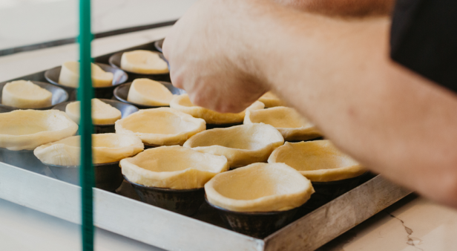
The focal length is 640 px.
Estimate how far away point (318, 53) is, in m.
0.300
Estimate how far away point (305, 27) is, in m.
0.310
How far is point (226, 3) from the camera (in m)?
0.352
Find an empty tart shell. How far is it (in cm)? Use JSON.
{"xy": [99, 149], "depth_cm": 48.9}
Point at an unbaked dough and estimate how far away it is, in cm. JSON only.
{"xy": [259, 188], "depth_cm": 48.2}
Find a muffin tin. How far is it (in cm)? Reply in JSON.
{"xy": [113, 103], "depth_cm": 63.0}
